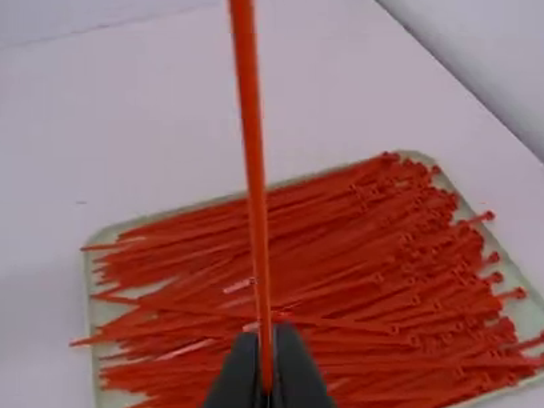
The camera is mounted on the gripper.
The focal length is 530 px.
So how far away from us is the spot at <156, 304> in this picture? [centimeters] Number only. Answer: 46.5
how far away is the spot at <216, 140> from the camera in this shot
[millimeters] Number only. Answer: 614
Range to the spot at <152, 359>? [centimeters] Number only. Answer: 43.7
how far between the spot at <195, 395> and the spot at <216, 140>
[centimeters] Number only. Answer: 30.1
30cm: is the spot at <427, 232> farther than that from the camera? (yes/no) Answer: Yes
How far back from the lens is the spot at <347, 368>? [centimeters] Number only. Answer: 41.6
